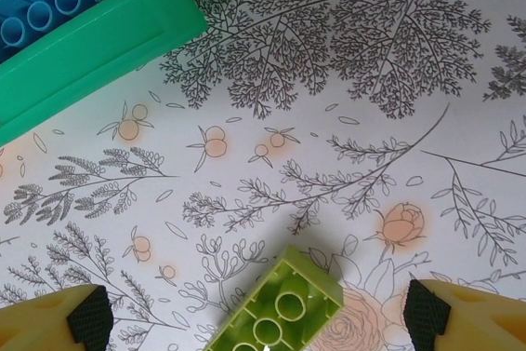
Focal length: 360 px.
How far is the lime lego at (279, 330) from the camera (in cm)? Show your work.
Physical size: about 3.1 cm
Opposite edges: (244, 301), (302, 349)
Size in the image = sqrt((302 - 244)^2 + (349 - 301)^2) = 75 px
Depth = focal length * physical size / size in the image = 360 * 3.1 / 75 = 14.9 cm
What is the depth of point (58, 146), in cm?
19.7
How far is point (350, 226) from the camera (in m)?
0.17
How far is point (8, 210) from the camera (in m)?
0.21
